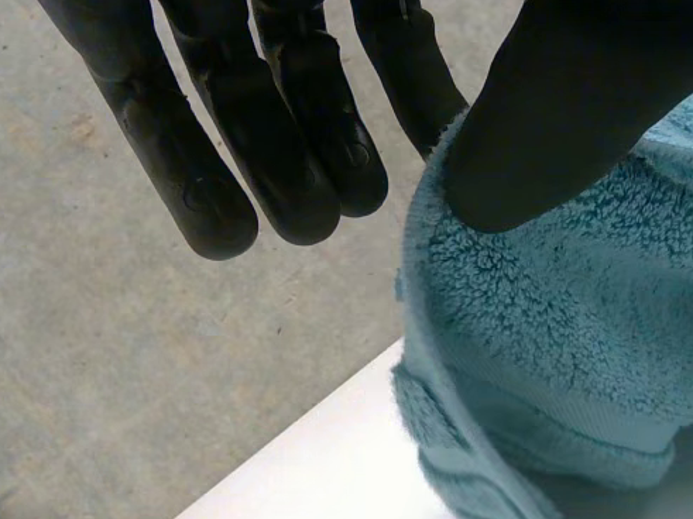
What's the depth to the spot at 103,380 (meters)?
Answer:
0.627 m
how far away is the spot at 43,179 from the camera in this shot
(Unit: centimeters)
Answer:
60.5 cm
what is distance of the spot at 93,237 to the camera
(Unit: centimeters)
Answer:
61.9 cm
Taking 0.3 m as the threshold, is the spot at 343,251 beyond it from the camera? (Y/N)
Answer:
Y
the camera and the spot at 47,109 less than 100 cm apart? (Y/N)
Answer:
Y
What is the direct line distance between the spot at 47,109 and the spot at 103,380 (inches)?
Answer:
11.9 in
